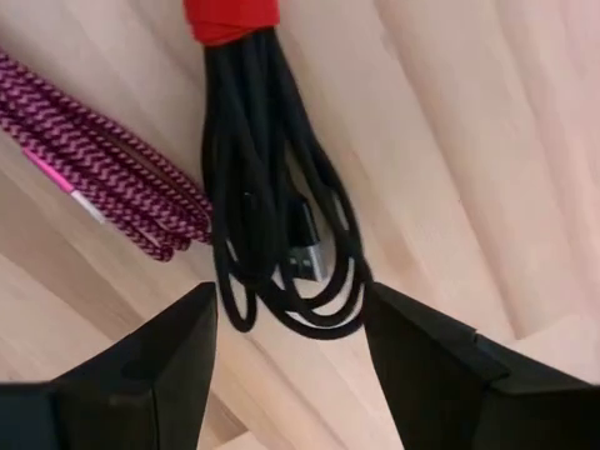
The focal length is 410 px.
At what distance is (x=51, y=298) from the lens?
136mm

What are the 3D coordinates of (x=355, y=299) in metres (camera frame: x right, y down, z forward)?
(0.019, 0.026, 0.142)

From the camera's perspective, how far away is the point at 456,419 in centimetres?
7.0

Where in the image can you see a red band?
[231, 18]

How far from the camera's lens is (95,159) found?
10.5 cm

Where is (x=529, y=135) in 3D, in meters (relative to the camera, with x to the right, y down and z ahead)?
(0.076, -0.030, 0.144)

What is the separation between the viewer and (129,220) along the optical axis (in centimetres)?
11.0

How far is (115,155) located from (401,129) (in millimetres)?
89

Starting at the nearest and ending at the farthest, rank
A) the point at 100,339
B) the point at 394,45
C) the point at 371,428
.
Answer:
the point at 394,45 → the point at 100,339 → the point at 371,428

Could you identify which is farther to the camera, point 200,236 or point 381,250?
point 381,250

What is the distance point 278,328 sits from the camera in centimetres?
15.8

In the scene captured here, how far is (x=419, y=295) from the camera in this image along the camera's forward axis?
16.3cm

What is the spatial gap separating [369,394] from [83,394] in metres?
0.163

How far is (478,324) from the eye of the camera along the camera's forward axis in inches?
6.84

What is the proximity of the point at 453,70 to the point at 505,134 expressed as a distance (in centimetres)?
3.0

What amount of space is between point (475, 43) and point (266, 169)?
0.075 metres

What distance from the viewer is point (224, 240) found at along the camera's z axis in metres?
0.120

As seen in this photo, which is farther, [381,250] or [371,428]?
[371,428]
